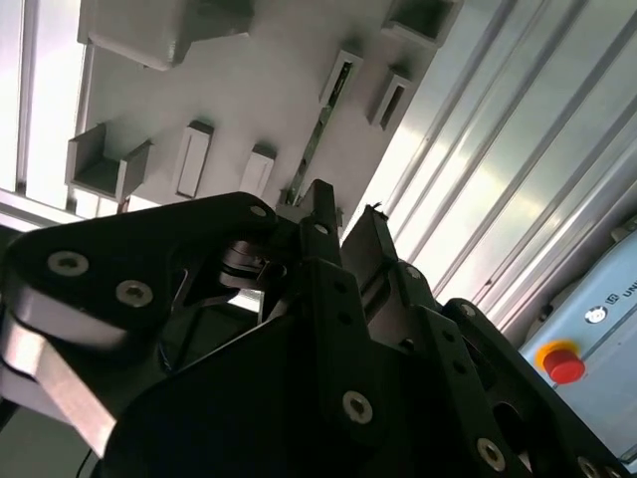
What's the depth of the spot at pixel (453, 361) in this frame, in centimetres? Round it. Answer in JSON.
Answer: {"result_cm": 8}
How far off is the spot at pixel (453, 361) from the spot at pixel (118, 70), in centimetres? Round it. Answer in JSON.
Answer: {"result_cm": 28}
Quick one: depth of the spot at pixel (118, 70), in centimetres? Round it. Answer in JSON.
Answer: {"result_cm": 26}
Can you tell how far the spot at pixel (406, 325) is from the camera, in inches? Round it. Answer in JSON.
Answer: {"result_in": 4}
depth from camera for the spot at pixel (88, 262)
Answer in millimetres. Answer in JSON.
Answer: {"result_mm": 70}
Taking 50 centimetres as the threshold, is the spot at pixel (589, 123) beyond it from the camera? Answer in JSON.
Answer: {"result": false}
